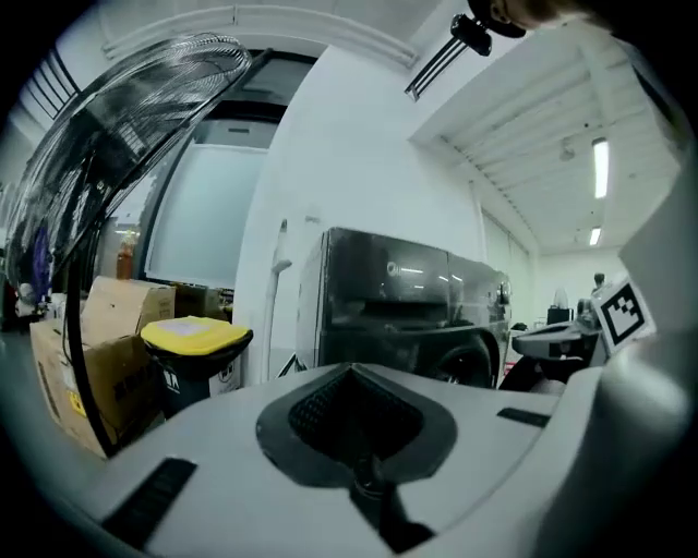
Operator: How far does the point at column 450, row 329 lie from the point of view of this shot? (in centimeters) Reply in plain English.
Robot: From where the picture was taken, the point at column 450, row 329 is about 25.0cm away.
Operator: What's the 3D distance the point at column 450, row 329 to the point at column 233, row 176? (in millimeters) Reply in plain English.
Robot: The Euclidean distance from the point at column 450, row 329 to the point at column 233, row 176 measures 1725mm.
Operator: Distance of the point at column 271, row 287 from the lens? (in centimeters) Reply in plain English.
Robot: In this image, the depth of the point at column 271, row 287 is roughly 41.3cm.
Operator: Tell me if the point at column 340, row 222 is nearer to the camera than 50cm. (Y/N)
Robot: N
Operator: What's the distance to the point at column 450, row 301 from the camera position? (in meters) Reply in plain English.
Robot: The distance from the camera to the point at column 450, row 301 is 0.253m.
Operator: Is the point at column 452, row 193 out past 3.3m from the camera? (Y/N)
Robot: N
